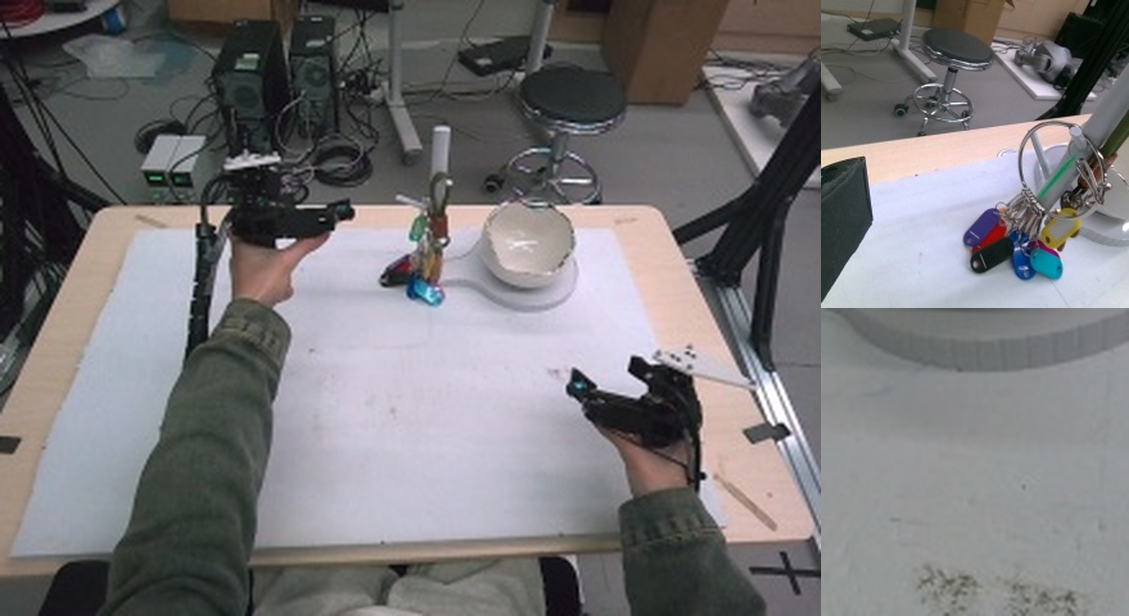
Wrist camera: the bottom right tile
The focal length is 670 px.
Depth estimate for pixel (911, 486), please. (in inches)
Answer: ~9.1 inches
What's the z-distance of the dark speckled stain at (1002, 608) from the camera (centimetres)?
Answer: ~19.3 centimetres
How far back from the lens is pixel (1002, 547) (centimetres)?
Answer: ~20.9 centimetres
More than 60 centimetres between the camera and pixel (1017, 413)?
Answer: No
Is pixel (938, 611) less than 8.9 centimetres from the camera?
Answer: No
